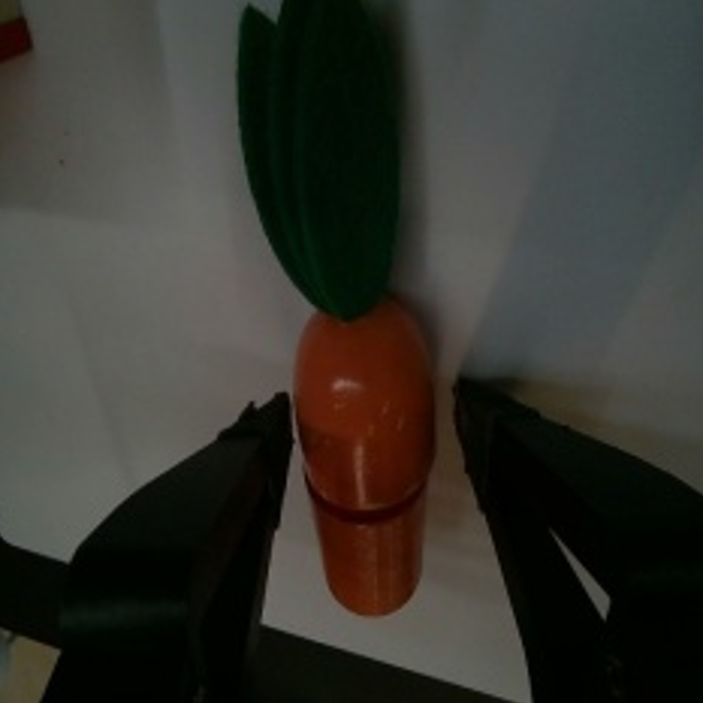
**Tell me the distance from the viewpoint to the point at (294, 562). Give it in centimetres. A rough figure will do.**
The camera is 23 cm from the point at (294, 562).

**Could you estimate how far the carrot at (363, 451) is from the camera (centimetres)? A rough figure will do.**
The depth is 13 cm.

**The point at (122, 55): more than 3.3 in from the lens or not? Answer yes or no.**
yes

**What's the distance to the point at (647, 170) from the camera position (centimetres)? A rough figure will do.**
It's 11 cm away.

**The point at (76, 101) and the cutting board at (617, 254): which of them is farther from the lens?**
The point at (76, 101) lies farther out.

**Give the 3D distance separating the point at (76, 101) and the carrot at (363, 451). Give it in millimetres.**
Somewhere around 122 mm.

